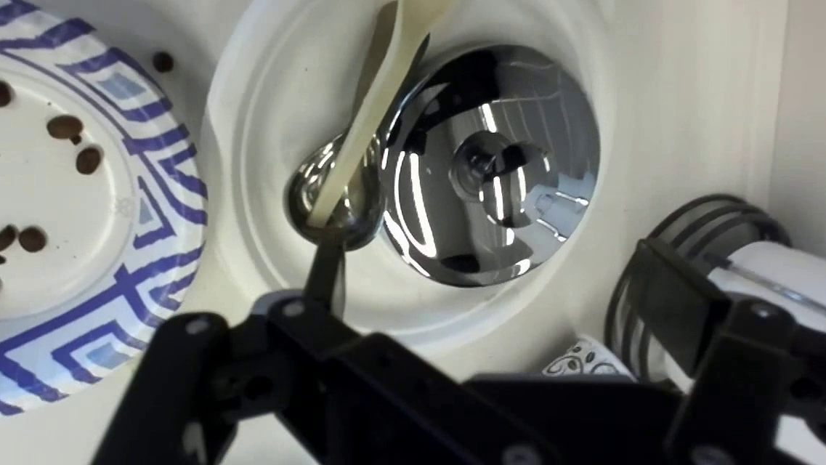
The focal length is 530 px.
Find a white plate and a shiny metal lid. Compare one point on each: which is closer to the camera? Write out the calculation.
White plate: pixel (13, 351), depth: about 20.0 cm
Shiny metal lid: pixel (490, 153), depth: about 26.0 cm
Comparison: 20.0 < 26.0
Closer: white plate
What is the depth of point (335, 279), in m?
0.132
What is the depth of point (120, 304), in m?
0.206
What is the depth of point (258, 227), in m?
0.234
